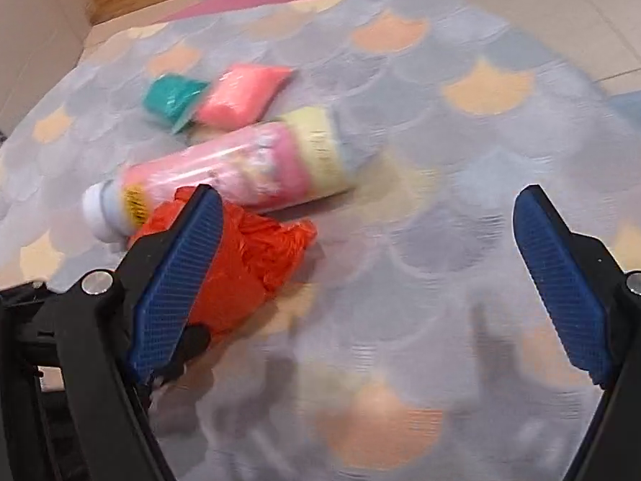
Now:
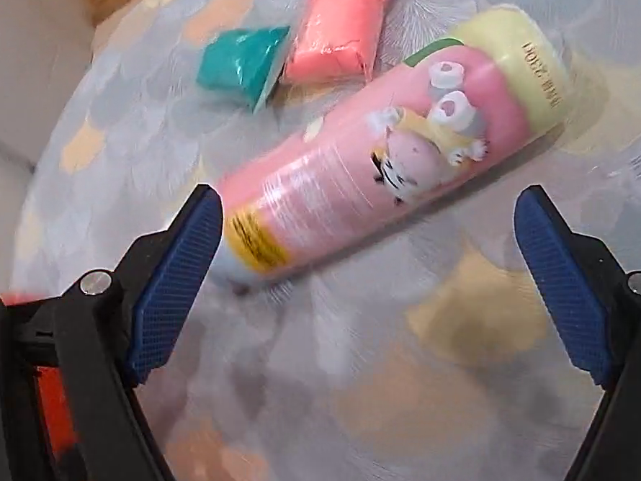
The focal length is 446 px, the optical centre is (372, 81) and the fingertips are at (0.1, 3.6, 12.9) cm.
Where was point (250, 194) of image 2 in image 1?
[140, 180]
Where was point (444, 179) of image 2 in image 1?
[252, 201]
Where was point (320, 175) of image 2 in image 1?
[181, 177]
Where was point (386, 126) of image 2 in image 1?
[224, 158]
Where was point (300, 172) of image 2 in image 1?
[172, 174]
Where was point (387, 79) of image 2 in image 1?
[241, 132]
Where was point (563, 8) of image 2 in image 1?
[394, 115]
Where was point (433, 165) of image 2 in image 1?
[244, 190]
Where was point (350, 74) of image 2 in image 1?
[236, 125]
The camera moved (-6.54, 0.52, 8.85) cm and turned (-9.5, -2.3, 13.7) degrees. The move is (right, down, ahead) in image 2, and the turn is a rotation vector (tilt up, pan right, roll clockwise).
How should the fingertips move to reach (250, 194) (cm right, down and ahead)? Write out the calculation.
In image 1: (140, 180)
Lens distortion: too large to triangulate
Estimated depth: about 14.9 cm
Right of the camera: about -4.3 cm
Down from the camera: about 4.0 cm
From the fingertips = (right, down, depth) - fingertips = (-4.3, 4.0, 14.9) - (0.1, 3.6, 12.9) = (-4.4, 0.4, 2.0) cm
Between the fingers? no
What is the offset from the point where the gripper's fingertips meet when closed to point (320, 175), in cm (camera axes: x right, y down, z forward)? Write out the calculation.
In image 1: (181, 177)
Lens distortion: too large to triangulate
Estimated depth: about 14.3 cm
Right of the camera = (x - centre x) * depth / focal length = (320 - 372) * 14.3 / 446 = -1.7 cm
Down from the camera = (y - centre y) * depth / focal length = (175 - 81) * 14.3 / 446 = 3.0 cm
From the fingertips = (right, down, depth) - fingertips = (-1.7, 3.0, 14.3) - (0.1, 3.6, 12.9) = (-1.8, -0.6, 1.4) cm
Between the fingers? maybe
